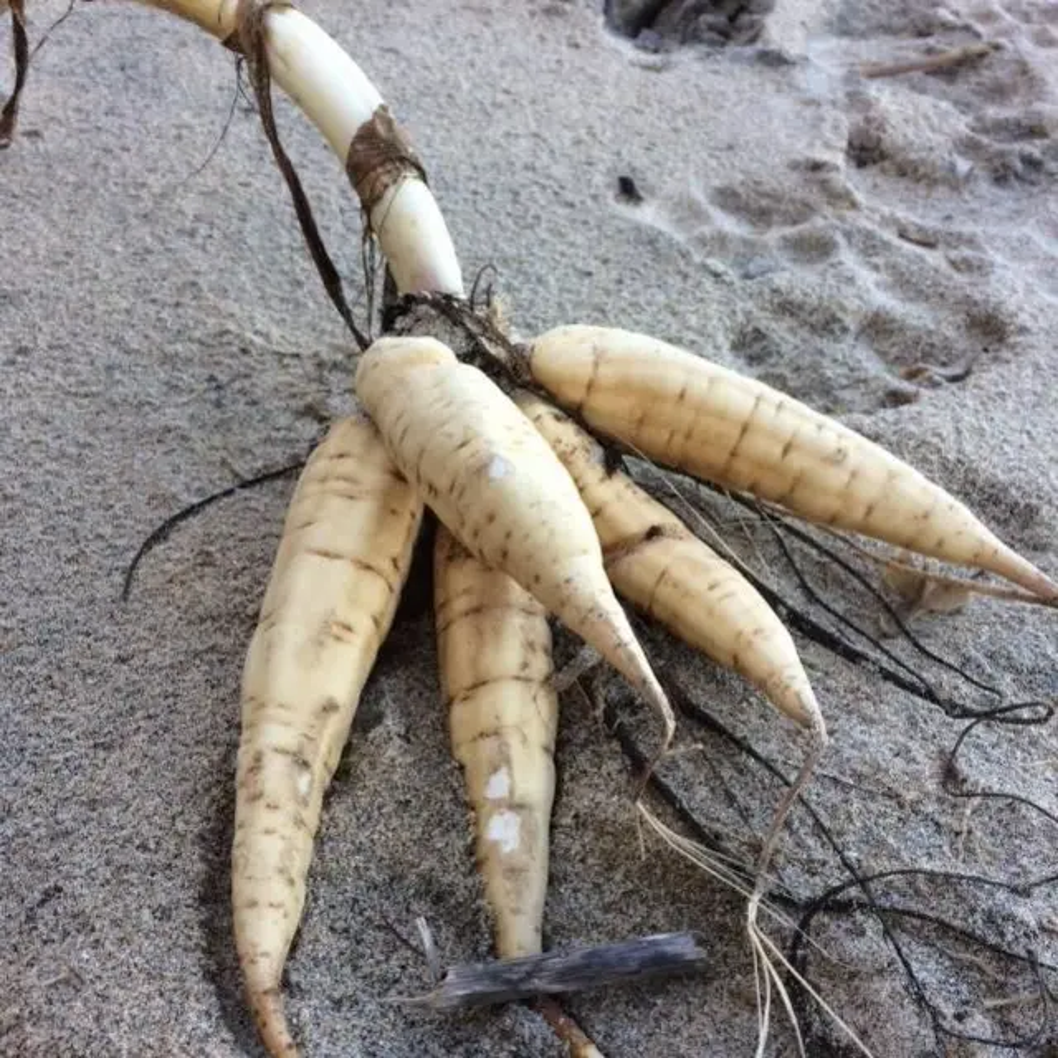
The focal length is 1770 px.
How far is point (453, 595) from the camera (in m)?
0.453
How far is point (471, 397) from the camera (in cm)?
44.5
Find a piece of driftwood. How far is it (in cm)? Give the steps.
Location: (564, 972)
Opposite edges: (412, 999), (700, 949)
Apparent size = √((700 - 412)² + (999 - 949)²) = 292 px
Actual size ≈ 6.5 cm
Depth = focal length · actual size / apparent size = 1770 · 6.5 / 292 = 39.4 cm
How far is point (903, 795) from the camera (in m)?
0.436
